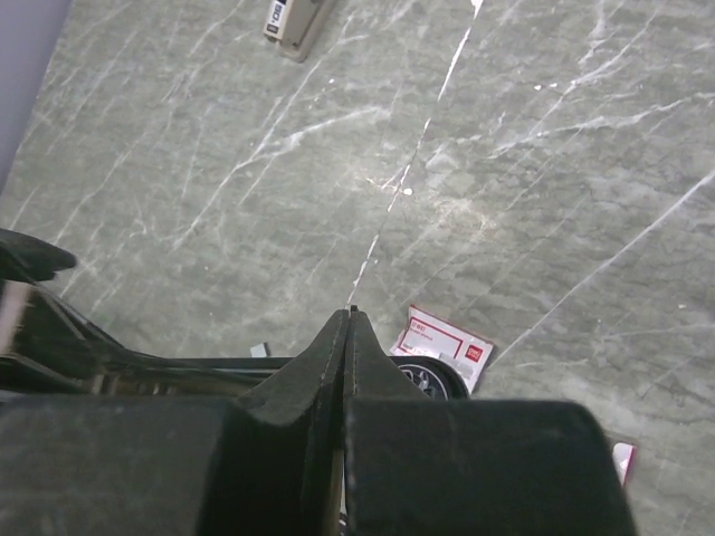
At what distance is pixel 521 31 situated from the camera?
0.329m

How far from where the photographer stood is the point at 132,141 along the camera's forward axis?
1.566ft

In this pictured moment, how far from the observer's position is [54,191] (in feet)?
1.708

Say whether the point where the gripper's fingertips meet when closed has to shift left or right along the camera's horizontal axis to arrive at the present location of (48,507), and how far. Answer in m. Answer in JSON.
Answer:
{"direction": "left", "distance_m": 0.016}

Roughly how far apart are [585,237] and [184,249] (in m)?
0.357

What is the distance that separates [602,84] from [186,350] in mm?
416

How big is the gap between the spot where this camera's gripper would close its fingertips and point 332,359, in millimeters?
49

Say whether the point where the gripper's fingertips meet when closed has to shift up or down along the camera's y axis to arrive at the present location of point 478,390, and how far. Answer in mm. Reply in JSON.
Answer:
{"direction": "down", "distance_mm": 72}

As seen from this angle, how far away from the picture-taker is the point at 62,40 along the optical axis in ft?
1.775

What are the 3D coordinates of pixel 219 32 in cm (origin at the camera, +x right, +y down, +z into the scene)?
(-14.9, -23.7, 44.4)

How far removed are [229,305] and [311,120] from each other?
0.185 m

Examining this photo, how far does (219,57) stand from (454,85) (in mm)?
247

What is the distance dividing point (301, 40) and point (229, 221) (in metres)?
0.177

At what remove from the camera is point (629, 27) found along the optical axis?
0.302 meters

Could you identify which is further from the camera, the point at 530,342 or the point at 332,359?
the point at 530,342

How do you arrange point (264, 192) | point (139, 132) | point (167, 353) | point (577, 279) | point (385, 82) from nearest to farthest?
point (577, 279) → point (385, 82) → point (264, 192) → point (167, 353) → point (139, 132)

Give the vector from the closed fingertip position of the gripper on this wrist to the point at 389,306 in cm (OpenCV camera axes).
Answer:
(2.4, 1.4, 20.0)

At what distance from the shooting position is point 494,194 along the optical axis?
1.070 feet

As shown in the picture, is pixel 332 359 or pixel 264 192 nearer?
pixel 332 359

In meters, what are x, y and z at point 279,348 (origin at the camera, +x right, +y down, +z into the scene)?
(-0.075, 0.073, 0.384)

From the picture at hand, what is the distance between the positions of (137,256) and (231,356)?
0.525 feet

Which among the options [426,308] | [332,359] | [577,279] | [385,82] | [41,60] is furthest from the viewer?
[41,60]

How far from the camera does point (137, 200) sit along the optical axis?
0.466 meters

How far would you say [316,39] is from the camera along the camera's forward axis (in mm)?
399

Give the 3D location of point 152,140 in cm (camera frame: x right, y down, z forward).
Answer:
(-22.8, -13.4, 46.6)

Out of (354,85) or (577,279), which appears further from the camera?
(354,85)

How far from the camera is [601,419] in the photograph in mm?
287
